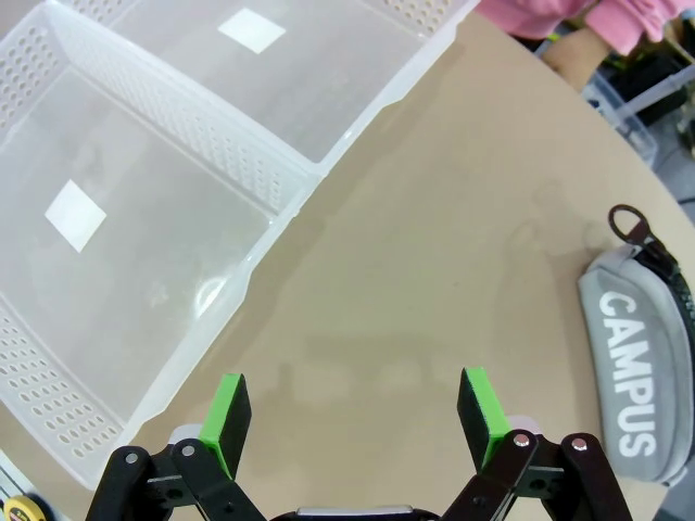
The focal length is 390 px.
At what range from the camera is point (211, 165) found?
0.866 feet

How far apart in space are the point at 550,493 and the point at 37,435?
9.46 inches

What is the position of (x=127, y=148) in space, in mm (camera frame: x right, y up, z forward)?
(-168, 92, 259)

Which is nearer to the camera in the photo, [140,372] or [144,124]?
[140,372]

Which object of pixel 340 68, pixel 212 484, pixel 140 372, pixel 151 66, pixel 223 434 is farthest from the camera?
pixel 340 68

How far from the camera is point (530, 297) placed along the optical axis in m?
0.29

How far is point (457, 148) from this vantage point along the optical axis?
11.81 inches

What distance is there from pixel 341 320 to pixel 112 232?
17.7 centimetres

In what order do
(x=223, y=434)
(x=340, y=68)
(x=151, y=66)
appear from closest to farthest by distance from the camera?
(x=223, y=434), (x=151, y=66), (x=340, y=68)

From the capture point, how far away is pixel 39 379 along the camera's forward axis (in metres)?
0.20

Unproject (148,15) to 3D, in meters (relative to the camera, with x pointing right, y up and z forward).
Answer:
(-0.184, 0.233, 0.277)

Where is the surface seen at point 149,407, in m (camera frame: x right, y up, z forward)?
(-0.099, -0.070, 0.172)

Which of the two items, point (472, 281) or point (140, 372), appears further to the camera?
point (472, 281)

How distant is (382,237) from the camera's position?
11.00 inches

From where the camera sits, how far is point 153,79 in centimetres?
21.1

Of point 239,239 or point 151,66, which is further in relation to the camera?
point 239,239

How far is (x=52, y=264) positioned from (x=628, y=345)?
458mm

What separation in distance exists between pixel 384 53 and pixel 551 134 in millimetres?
169

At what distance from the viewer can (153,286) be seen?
24.9 centimetres

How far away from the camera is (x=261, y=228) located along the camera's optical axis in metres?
0.27

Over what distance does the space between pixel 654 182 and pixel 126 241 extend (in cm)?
51.4

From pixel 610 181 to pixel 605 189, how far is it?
14 millimetres

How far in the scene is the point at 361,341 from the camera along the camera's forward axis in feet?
0.87
